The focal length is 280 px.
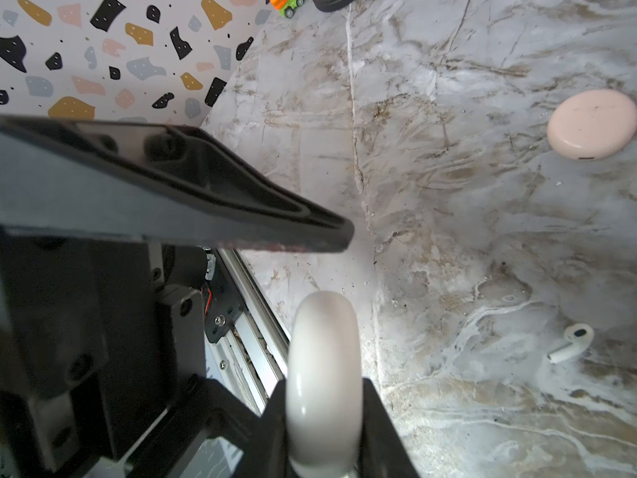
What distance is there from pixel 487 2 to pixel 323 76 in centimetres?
19.8

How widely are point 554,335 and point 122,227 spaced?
260 millimetres

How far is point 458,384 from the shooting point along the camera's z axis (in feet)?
0.743

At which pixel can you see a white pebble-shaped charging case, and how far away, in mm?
(324, 376), 73 mm

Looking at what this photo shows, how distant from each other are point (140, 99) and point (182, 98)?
7.3 cm

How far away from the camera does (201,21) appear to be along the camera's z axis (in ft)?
1.667

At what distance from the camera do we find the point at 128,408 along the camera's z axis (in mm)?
117

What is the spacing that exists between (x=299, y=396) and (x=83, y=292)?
0.073 meters

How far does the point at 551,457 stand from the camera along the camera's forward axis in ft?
0.621

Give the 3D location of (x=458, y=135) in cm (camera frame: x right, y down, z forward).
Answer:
(13.4, -9.3, 26.7)

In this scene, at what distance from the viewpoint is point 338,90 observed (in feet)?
1.199

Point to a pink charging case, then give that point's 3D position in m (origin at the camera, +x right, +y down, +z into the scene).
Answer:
(591, 123), at (0.196, -0.078, 0.198)

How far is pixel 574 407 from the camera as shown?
0.188 m

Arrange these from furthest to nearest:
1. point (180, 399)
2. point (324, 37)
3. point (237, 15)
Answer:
point (237, 15) → point (324, 37) → point (180, 399)

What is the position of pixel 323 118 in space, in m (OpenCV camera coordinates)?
(0.007, -0.148, 0.370)

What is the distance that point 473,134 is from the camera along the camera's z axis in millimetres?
260

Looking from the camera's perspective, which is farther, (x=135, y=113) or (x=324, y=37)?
(x=135, y=113)

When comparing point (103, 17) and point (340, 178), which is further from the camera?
point (103, 17)

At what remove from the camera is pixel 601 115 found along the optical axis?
19.5cm
